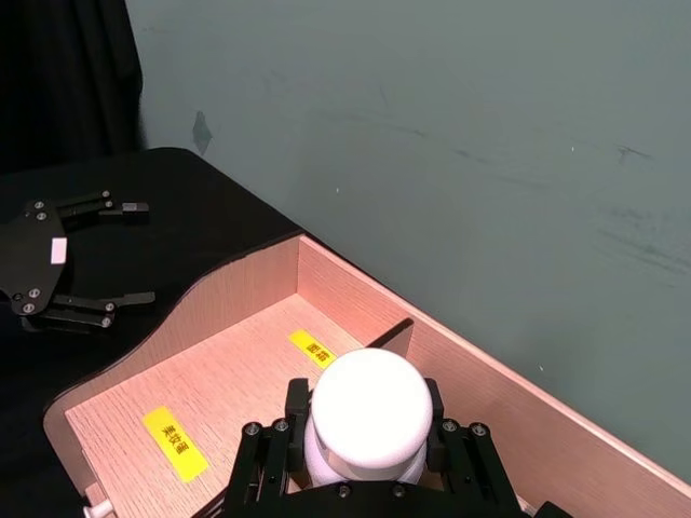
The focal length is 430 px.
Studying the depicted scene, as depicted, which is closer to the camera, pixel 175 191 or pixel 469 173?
pixel 469 173

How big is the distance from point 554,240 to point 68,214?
36.8cm

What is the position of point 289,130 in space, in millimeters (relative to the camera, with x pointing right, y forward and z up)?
(-69, 551, 168)

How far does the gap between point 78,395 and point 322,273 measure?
0.544 ft

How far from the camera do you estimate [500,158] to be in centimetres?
35.6

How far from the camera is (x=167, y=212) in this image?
23.33 inches

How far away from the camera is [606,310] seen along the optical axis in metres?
0.333

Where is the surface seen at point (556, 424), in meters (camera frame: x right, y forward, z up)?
(0.106, 0.209, -0.082)

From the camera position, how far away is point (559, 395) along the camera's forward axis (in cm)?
39.0

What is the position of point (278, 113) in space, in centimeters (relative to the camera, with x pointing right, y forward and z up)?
(-8.5, 55.7, 19.1)

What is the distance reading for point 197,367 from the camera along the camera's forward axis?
0.893 feet

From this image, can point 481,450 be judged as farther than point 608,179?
No

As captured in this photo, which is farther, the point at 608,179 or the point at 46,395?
the point at 46,395

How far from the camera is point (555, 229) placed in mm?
342

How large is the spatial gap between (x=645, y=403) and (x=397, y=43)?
0.371 meters

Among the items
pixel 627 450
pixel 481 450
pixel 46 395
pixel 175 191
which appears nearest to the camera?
pixel 481 450

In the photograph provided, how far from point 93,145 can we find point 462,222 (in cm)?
77.2

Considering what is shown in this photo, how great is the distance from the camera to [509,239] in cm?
37.5

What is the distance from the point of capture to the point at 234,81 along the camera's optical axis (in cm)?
60.2

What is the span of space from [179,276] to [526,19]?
410 millimetres

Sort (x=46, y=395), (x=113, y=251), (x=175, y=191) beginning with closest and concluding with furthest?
(x=46, y=395) < (x=113, y=251) < (x=175, y=191)

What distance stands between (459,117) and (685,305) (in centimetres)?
22.2

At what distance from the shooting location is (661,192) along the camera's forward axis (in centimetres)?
28.2
